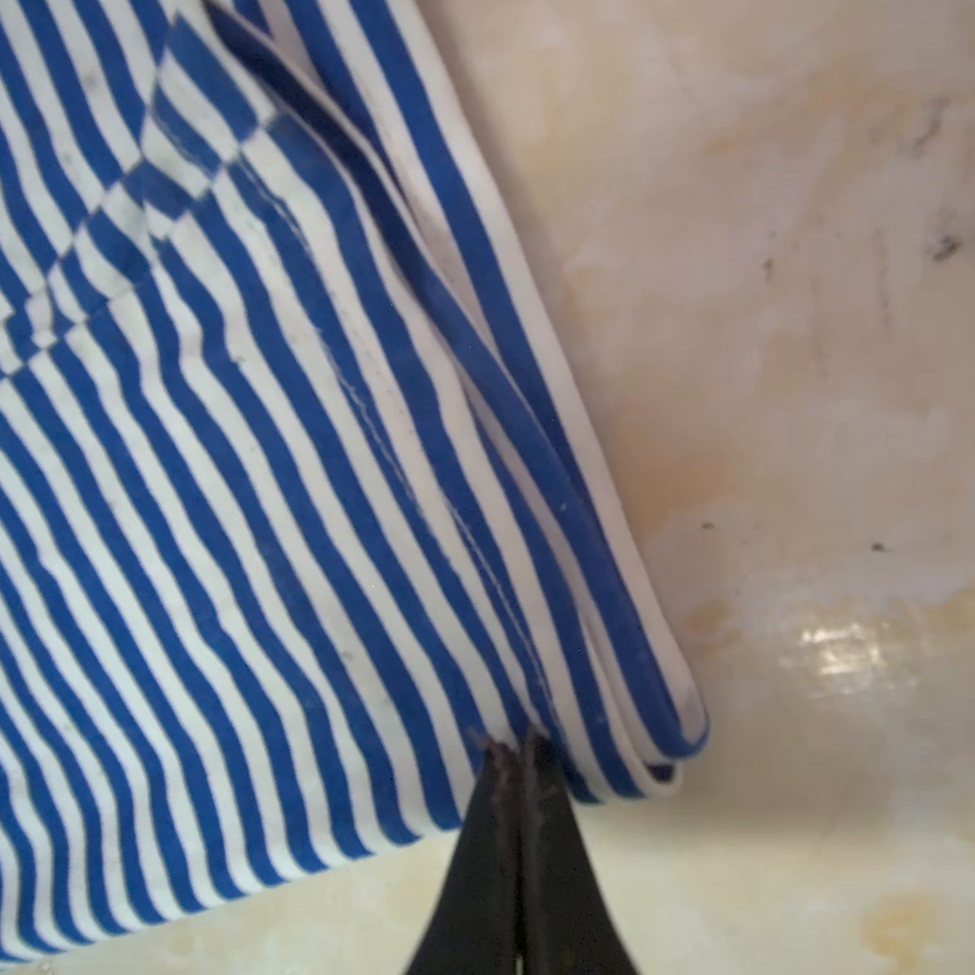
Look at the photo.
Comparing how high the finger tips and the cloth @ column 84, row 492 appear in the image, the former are lower.
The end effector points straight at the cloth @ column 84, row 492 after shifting 7.9 centimeters to the left and 3.4 centimeters up.
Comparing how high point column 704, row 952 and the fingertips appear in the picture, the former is lower.
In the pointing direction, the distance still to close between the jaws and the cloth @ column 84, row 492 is 2.9 centimeters.
